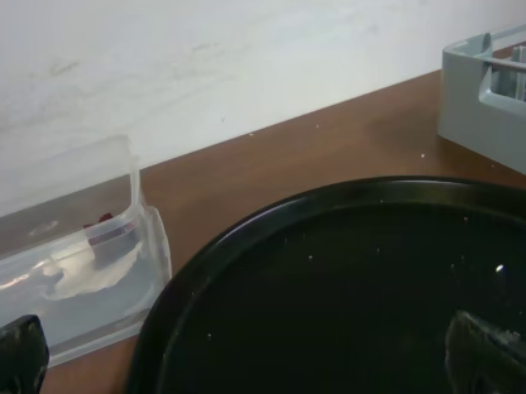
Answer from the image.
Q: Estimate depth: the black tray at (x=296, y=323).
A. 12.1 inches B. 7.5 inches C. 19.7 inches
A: A
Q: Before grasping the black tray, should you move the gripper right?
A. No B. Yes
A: B
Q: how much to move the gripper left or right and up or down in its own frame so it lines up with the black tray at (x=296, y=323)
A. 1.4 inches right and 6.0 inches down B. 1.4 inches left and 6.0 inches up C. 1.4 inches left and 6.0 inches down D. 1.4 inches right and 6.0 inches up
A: A
